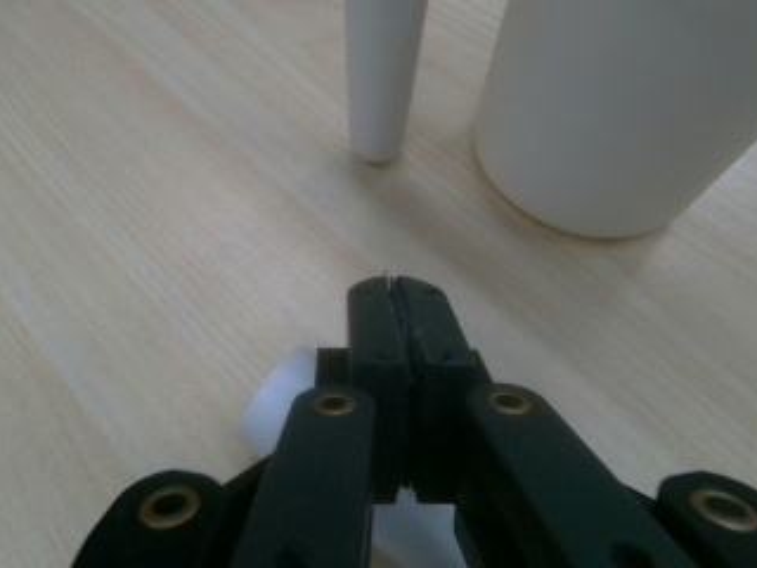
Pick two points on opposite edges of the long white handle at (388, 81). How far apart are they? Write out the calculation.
Physical span ~ 1.7 cm
Edge pixels: (348, 81), (412, 81)
Span in the image = 412 - 348 = 64 px
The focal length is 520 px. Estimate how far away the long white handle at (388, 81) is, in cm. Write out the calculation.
Distance = focal length * physical span / span in the image = 520 * 1.7 / 64 = 13.8 cm
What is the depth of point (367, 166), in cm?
16.4
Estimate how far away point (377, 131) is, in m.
0.15
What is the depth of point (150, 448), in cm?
12.3
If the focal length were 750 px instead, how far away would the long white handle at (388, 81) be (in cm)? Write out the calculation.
Distance = focal length * physical span / span in the image = 750 * 1.7 / 64 = 19.9 cm
